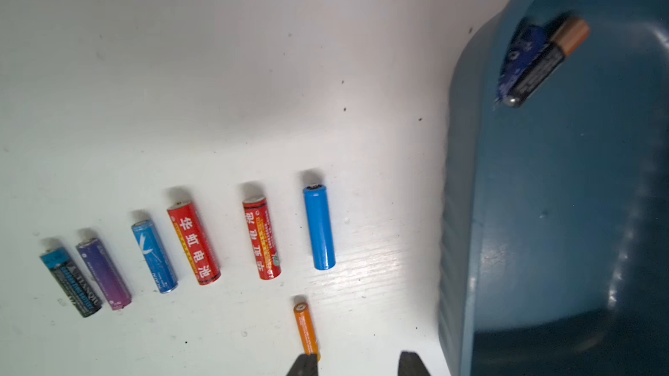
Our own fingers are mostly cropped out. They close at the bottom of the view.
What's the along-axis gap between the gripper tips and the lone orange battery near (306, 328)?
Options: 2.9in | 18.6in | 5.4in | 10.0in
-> 2.9in
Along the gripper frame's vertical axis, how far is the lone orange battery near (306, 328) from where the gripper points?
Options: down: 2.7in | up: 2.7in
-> down: 2.7in
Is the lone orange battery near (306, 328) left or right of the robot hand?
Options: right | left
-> left
